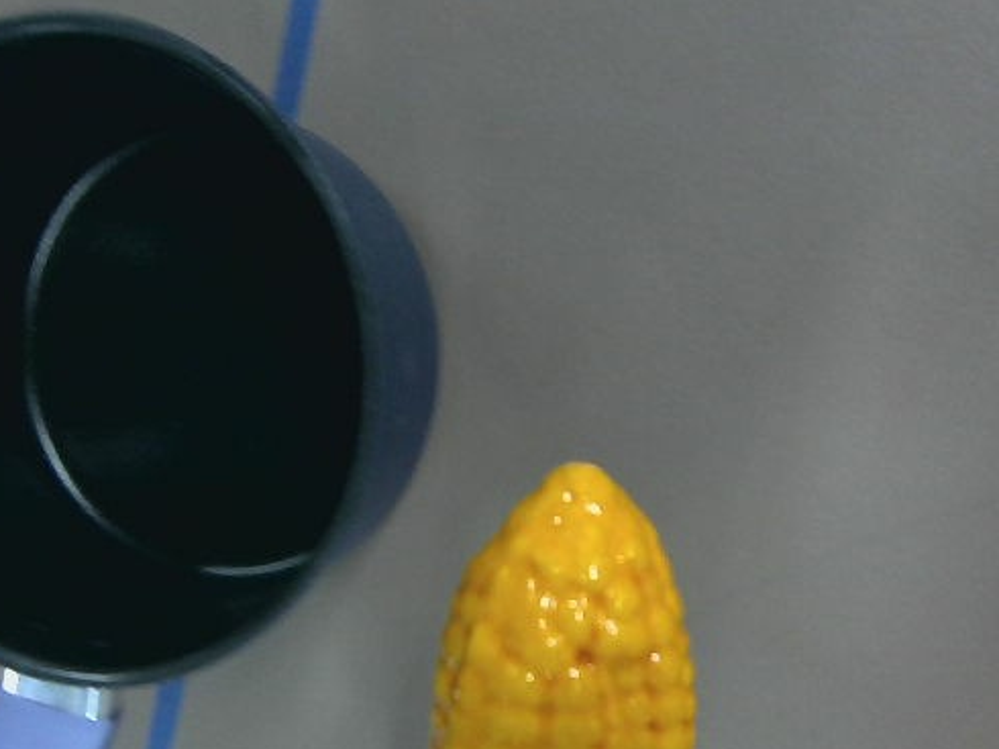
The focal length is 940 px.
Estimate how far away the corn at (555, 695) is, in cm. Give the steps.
Actual span ≈ 3.9 cm
Endpoints: (436, 691), (694, 700)
Span in pixels = √((694 - 436)² + (700 - 691)²) = 258 px
Distance = focal length × actual span / span in pixels = 940 × 3.9 / 258 = 14.2 cm
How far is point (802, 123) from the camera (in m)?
0.278
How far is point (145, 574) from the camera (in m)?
0.320
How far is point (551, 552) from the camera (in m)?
0.139
